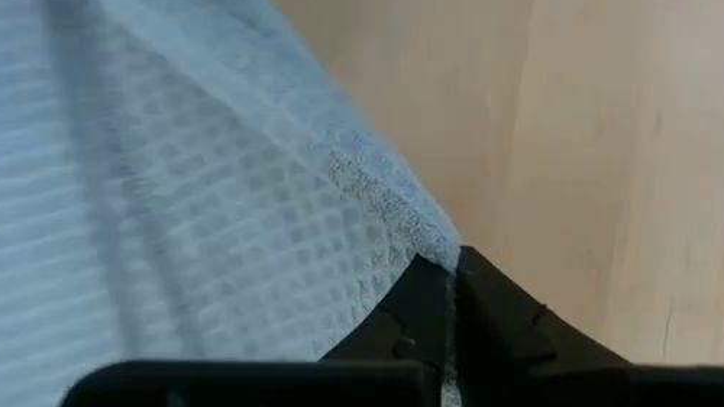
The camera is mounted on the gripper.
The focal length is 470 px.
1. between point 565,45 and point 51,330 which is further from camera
Point 565,45
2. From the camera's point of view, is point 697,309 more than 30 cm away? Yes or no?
No
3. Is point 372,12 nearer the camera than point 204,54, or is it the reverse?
Point 204,54
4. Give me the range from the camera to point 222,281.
14.0 cm
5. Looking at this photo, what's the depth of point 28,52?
14.2 cm
